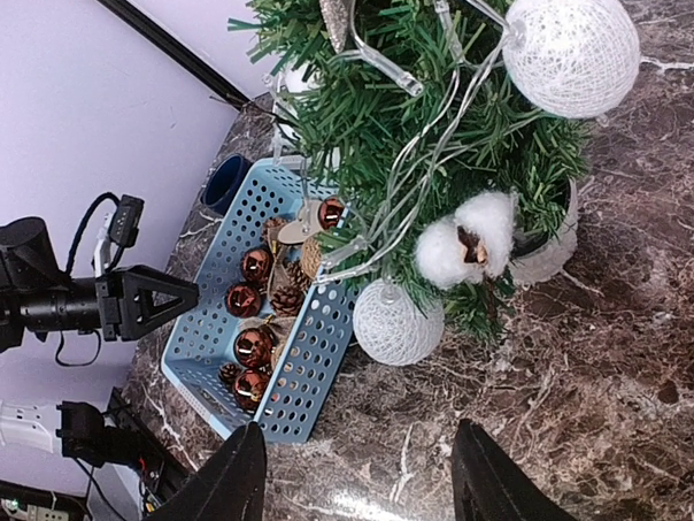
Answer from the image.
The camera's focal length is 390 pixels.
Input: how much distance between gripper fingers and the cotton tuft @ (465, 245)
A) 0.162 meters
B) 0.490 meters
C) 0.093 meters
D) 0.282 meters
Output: C) 0.093 meters
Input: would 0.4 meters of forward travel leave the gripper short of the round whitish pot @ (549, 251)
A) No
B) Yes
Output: A) No
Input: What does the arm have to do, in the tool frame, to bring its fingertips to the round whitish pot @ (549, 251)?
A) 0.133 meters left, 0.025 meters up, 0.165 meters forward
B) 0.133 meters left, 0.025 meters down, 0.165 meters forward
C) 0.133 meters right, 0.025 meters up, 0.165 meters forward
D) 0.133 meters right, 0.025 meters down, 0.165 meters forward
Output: D) 0.133 meters right, 0.025 meters down, 0.165 meters forward
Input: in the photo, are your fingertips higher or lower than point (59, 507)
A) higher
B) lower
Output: A) higher
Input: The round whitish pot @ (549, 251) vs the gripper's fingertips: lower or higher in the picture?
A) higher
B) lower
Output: A) higher
